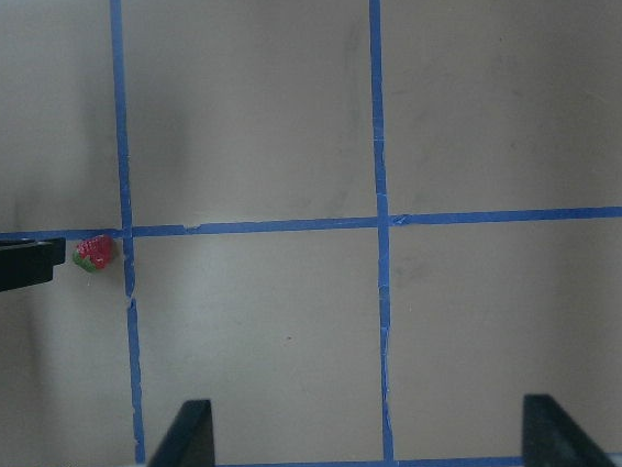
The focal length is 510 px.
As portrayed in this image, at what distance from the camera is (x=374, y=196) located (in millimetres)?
479

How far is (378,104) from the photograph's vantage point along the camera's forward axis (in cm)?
47.2

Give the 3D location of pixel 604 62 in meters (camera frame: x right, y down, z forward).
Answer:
(0.271, -0.158, 0.459)

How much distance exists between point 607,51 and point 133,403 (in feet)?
1.832

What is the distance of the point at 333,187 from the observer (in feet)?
1.575

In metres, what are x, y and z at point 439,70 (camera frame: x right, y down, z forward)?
(0.119, -0.151, 0.467)

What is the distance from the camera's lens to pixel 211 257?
490 millimetres

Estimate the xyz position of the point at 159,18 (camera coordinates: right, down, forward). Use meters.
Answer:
(-0.141, -0.201, 0.476)

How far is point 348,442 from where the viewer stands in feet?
1.630

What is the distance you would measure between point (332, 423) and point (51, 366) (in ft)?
0.915

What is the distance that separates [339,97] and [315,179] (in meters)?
0.080

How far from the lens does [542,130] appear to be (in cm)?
46.7

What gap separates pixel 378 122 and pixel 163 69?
20.7cm

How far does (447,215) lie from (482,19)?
0.603 feet

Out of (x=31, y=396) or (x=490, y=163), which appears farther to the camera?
(x=31, y=396)

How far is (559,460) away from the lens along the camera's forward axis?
122 mm

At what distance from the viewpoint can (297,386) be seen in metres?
0.495

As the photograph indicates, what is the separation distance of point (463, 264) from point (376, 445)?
0.195m

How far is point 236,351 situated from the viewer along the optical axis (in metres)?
0.495
